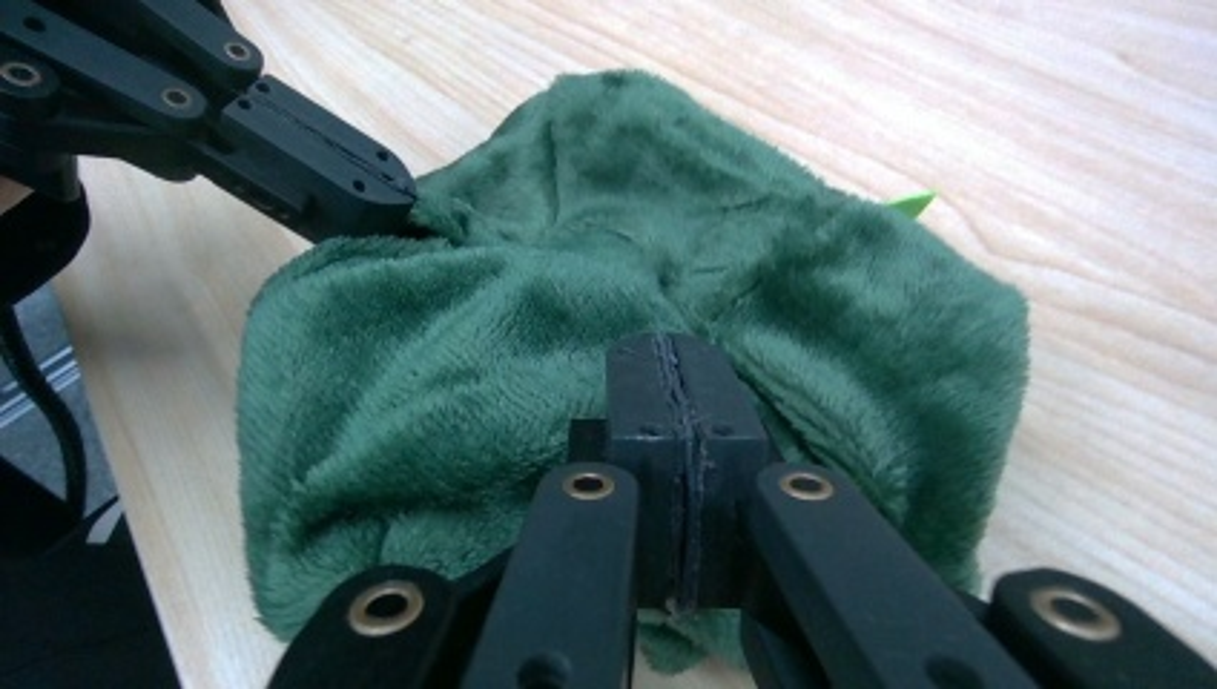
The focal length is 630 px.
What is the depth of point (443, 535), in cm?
9.2
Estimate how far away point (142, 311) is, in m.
0.241
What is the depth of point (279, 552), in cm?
9.1
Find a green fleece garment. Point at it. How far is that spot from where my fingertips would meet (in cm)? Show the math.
Where the fingertips would meet: pixel (656, 380), depth ~ 11.2 cm
Green fleece garment: pixel (624, 222), depth ~ 14.9 cm
Ahead = object depth - fingertip depth = 14.9 - 11.2 = 3.7 cm
Right of the fingertips ~ -0.5 cm
Down from the fingertips ~ -3.5 cm
Straight-line distance = sqrt(ahead**2 + right**2 + down**2) = sqrt(3.7**2 + (-0.5)**2 + (-3.5)**2) = 5.1 cm
